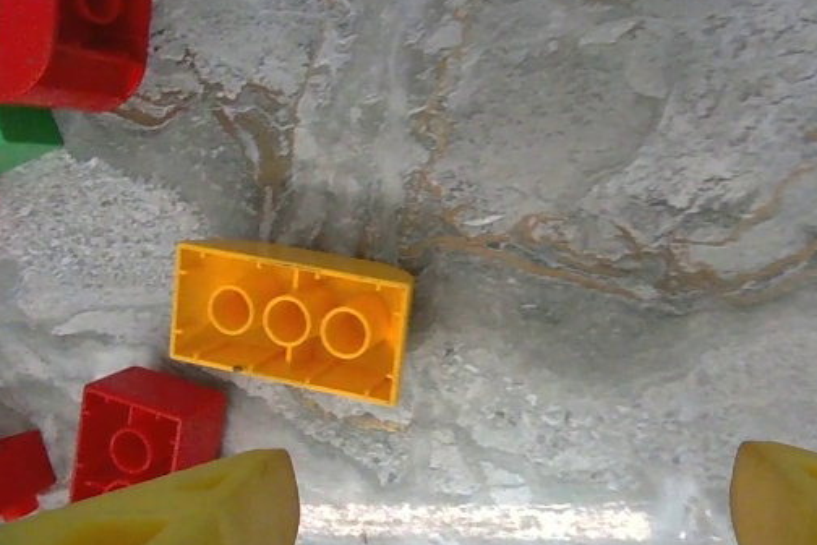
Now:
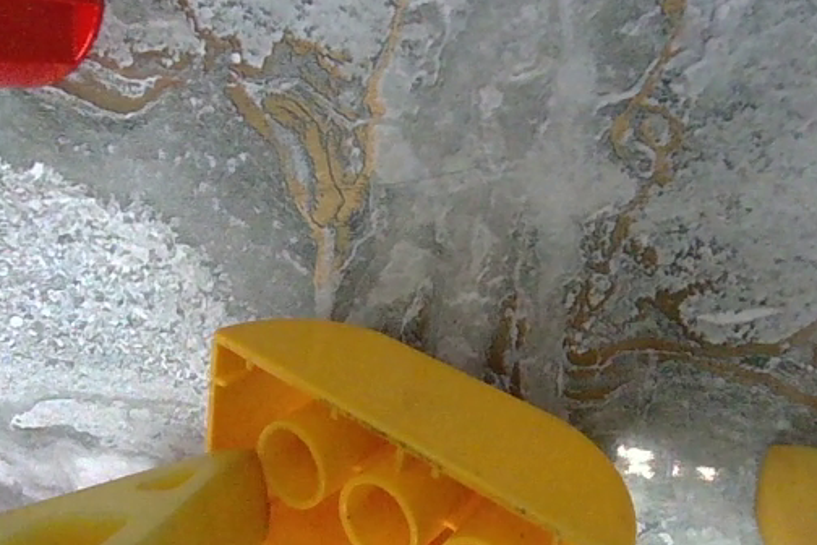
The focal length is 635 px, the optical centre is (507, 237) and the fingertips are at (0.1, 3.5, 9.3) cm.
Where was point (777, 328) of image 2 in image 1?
[502, 225]
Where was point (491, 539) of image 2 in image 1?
[350, 304]
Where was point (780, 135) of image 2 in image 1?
[494, 125]
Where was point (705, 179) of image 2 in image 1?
[461, 149]
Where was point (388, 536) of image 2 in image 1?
[292, 329]
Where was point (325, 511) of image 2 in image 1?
[254, 330]
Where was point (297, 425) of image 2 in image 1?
[235, 285]
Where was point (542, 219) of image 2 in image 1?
[382, 175]
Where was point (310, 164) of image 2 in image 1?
[259, 151]
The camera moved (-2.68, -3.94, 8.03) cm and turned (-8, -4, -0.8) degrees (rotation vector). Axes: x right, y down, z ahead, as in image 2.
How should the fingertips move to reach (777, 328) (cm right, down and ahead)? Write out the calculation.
Same point in image 1: (502, 225)
Lens distortion: small
With the camera's turn undone = (502, 225) rotated by (8, 4, 0.8) degrees = (547, 136)
Disparity in x = 547 - 777 = -230 px
Pixels from centre = 547 - 507 = 40 px
Depth = (focal length · move right - pixels from centre · move ahead) / disparity = (635 · (-2.68) - 40 · 8.03) / (-230) = (-1701.8 - 321.2) / (-230) = -2023 / (-230) = 8.8 cm
Right of the camera = (x - centre x) · depth / focal length = (777 - 507) · 8.8 / 635 = 3.7 cm
Down from the camera = (y - centre y) · depth / focal length = (328 - 237) · 8.8 / 635 = 1.3 cm
Offset = (right, down, depth) - fingertips = (3.7, 1.3, 8.8) - (0.1, 3.5, 9.3) = (3.6, -2.2, -0.5) cm
Between the fingers? no
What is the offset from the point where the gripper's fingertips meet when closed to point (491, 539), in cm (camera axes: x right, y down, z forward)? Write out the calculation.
Same point in image 1: (350, 304)
Lens distortion: small
With the camera's turn undone = (350, 304) rotated by (8, 4, 0.8) degrees = (397, 213)
Disparity in y = 213 - 539 = -326 px
Pixels from centre = 213 - 237 = -24 px
Depth = (focal length · move down - pixels from centre · move ahead) / disparity = (635 · (-3.94) - (-24) · 8.03) / (-326) = (-2501.9 - (-192.72)) / (-326) = -2309.18 / (-326) = 7.1 cm
Right of the camera = (x - centre x) · depth / focal length = (491 - 507) · 7.1 / 635 = -0.2 cm
Down from the camera = (y - centre y) · depth / focal length = (539 - 237) · 7.1 / 635 = 3.4 cm
Offset = (right, down, depth) - fingertips = (-0.2, 3.4, 7.1) - (0.1, 3.5, 9.3) = (-0.3, -0.1, -2.2) cm
Between the fingers? maybe
